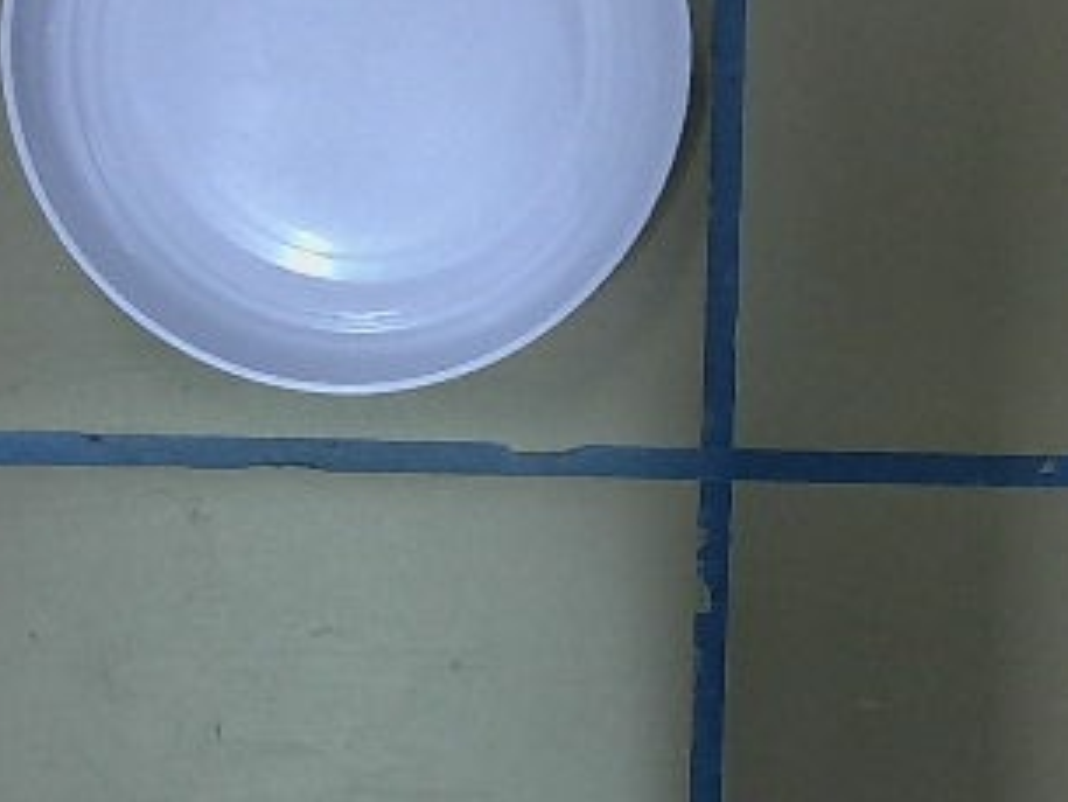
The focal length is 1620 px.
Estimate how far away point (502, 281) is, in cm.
49.0
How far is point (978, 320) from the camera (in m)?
0.504
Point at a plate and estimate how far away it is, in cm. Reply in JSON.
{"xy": [344, 29], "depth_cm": 49.4}
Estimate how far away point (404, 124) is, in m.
0.495
